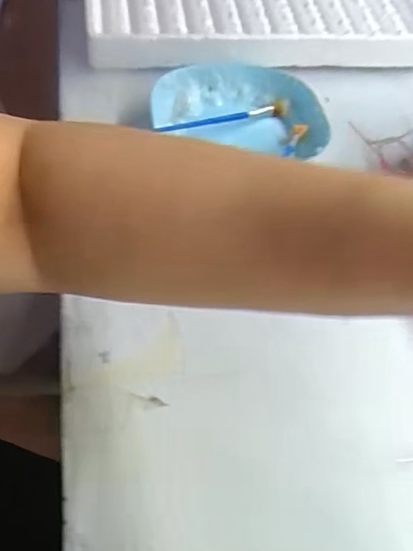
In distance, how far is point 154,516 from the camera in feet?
0.823

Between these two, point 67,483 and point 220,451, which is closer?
point 67,483

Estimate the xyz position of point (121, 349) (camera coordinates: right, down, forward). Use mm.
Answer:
(-52, 46, 308)

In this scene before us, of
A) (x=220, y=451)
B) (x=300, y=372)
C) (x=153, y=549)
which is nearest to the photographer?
(x=153, y=549)

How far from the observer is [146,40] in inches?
18.90

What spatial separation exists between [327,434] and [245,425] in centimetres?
4.4

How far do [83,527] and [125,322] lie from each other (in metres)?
0.123

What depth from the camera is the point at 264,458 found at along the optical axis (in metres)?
0.279

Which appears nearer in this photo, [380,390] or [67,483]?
[67,483]

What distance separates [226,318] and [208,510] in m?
0.114

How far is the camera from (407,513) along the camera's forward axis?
0.273 meters

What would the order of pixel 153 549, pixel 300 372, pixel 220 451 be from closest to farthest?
1. pixel 153 549
2. pixel 220 451
3. pixel 300 372

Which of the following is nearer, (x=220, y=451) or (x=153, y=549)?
(x=153, y=549)

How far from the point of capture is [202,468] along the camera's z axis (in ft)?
0.892

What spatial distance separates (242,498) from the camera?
10.43 inches

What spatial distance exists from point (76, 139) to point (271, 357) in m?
0.166

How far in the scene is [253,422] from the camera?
0.953ft

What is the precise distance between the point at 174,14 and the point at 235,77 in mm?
99

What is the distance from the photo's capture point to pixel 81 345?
0.305 m

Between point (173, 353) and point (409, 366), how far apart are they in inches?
5.50

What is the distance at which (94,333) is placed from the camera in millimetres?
311

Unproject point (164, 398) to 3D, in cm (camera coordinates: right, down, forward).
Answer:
(-2.5, 7.2, 29.1)

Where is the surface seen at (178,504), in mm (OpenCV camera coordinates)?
(-15, 119, 257)
